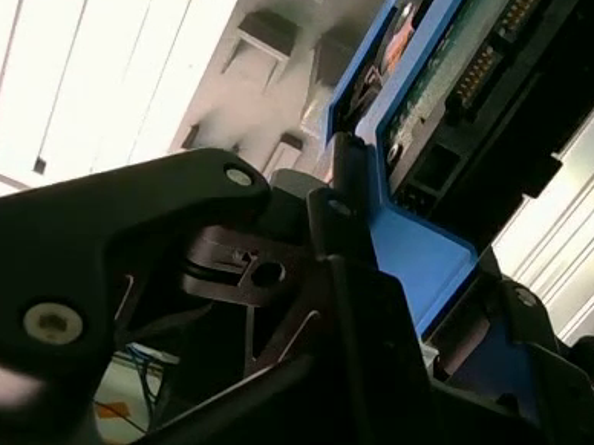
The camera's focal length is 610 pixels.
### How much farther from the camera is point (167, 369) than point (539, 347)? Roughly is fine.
Close to 1308 mm.

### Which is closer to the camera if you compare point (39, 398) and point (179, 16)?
Closer: point (39, 398)

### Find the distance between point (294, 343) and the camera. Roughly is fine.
99 mm or so.

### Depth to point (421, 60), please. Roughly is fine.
That's 151 mm.

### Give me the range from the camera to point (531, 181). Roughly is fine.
About 128 mm from the camera.

